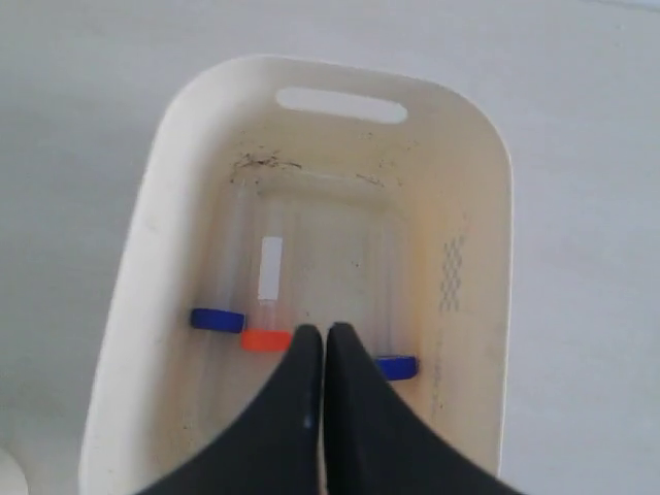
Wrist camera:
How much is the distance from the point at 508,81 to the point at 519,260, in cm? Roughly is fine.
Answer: 15 centimetres
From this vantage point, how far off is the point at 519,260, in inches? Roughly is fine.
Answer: 15 inches
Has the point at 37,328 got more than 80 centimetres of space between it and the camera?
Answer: no
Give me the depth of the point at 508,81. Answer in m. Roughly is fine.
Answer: 0.42 metres
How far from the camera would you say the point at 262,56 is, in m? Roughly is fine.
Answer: 0.26 metres
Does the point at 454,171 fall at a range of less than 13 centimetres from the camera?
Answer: no
